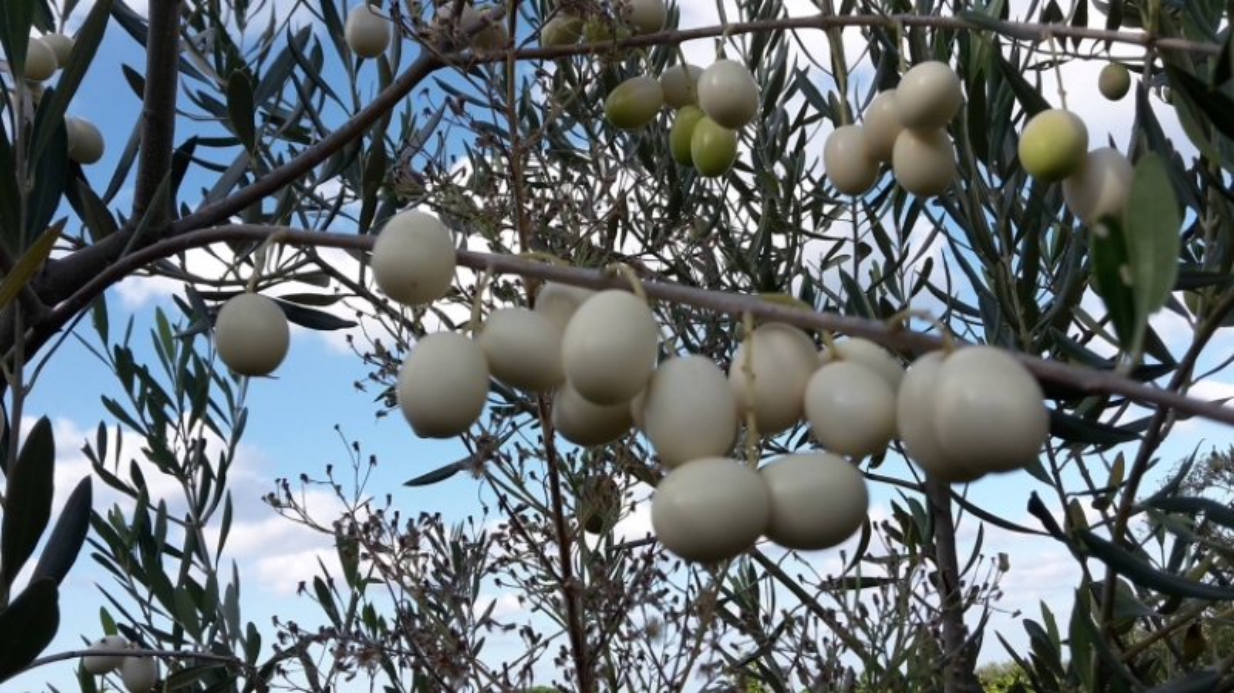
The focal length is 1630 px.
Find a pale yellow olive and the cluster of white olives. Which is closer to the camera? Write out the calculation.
Pale yellow olive: at (989, 411), depth ≈ 24.6 cm
Cluster of white olives: at (694, 110), depth ≈ 44.0 cm
Comparison: 24.6 < 44.0
Answer: pale yellow olive
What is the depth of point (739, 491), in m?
0.264
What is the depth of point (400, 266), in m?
0.296
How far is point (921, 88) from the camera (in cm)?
34.8
